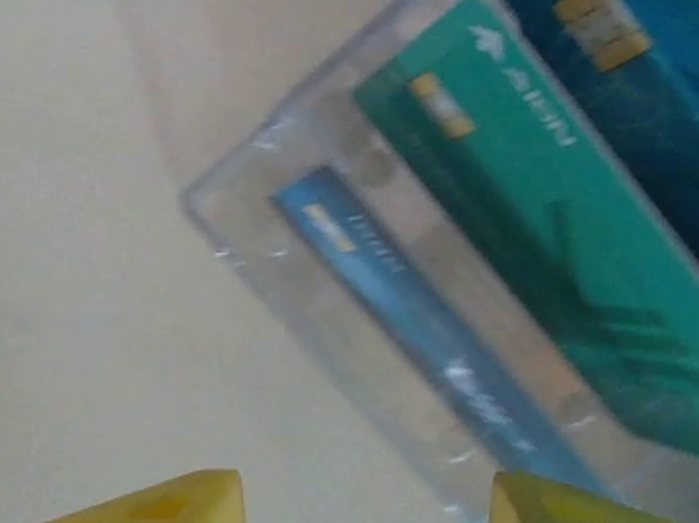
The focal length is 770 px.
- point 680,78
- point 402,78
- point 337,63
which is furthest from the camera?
point 337,63

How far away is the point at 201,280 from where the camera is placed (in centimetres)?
16.3

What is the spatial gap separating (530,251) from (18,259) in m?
0.10

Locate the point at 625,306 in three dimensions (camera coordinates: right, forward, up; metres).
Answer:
(0.041, 0.112, -0.007)

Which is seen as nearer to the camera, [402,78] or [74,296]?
[402,78]

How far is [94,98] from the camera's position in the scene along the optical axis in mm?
156

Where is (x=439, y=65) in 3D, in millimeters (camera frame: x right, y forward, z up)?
(12, 103, 27)

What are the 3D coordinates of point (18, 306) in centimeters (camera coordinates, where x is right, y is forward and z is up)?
(-6.9, 16.1, -0.9)

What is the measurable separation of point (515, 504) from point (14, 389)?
12.0 cm

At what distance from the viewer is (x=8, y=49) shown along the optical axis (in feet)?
0.50

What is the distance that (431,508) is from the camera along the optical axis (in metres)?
0.17

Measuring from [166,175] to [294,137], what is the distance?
0.03 metres

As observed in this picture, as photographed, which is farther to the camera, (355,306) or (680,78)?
(355,306)

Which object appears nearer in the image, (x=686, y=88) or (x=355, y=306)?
(x=686, y=88)

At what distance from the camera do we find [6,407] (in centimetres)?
16.4

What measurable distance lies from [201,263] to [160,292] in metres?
0.01

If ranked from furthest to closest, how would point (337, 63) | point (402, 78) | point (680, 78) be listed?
point (337, 63) → point (402, 78) → point (680, 78)

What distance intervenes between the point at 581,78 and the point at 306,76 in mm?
73

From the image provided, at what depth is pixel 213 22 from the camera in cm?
15.5

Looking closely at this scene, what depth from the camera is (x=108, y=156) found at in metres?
0.16

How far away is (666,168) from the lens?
98 mm

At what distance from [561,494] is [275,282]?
91 millimetres

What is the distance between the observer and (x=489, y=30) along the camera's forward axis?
89 millimetres
